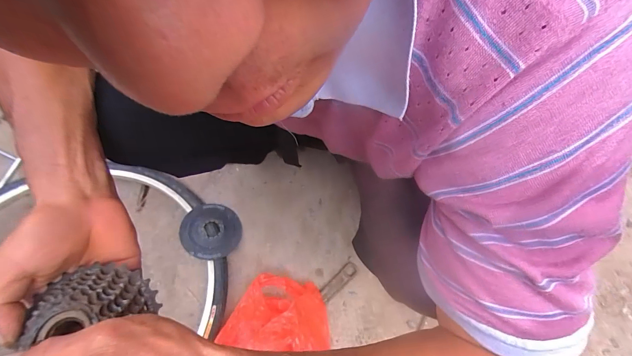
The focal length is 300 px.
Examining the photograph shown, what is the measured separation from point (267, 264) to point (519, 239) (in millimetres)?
579

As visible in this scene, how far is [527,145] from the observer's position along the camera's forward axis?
0.503ft

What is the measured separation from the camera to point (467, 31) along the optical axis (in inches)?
5.88

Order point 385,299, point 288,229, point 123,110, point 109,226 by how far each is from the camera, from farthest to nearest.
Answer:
point 288,229 → point 385,299 → point 123,110 → point 109,226

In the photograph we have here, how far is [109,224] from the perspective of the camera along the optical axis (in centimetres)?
27.7

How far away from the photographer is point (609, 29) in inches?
5.29

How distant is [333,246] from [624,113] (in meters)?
0.588

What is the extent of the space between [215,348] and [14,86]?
0.324 m

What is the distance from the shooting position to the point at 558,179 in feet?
0.511

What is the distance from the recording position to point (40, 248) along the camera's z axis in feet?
0.762

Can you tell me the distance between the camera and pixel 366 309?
0.643 metres

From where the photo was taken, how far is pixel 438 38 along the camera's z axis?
0.163 metres

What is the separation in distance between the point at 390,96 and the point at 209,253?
58.8 centimetres

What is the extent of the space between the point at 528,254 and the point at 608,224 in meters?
0.041

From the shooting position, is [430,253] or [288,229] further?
[288,229]

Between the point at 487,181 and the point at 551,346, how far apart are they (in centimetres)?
12.6

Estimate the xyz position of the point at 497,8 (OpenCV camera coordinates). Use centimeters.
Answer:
(8.7, -8.1, 14.3)

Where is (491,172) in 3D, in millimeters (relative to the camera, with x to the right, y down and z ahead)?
(100, -3, 169)

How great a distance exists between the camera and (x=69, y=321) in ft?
0.753

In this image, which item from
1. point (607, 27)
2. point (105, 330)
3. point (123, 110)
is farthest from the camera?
point (123, 110)

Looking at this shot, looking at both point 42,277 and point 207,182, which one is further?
point 207,182

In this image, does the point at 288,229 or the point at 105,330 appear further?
the point at 288,229

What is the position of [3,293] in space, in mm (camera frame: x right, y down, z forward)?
(-231, 85, 220)
